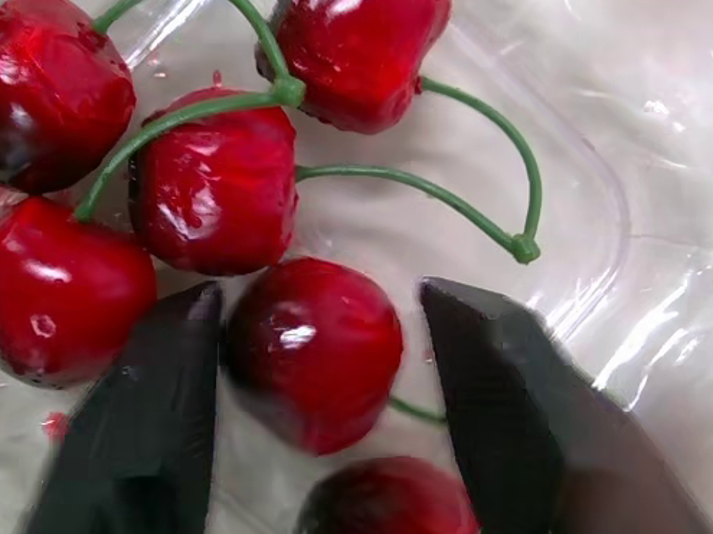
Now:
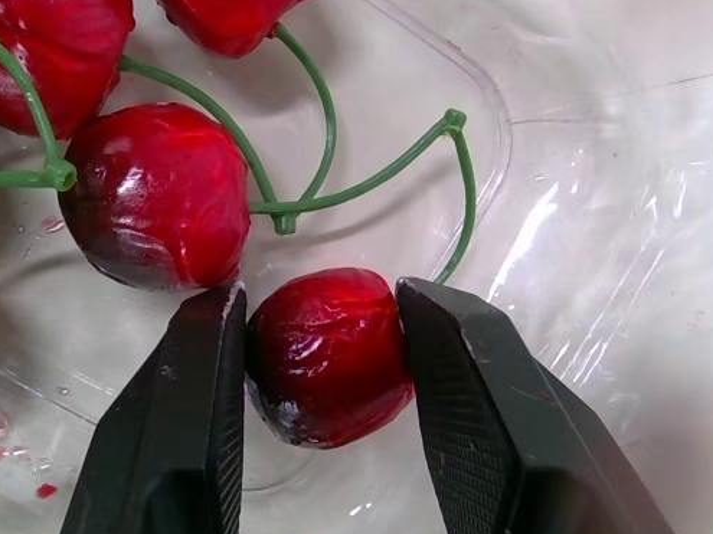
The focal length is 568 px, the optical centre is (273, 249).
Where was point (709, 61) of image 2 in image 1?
out of view
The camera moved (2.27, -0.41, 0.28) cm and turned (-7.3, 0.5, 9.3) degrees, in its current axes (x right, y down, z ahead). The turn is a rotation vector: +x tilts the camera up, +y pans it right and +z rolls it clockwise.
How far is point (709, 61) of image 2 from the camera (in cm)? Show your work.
Same point in image 1: out of view, so can't triangulate
Depth ≈ 11.3 cm
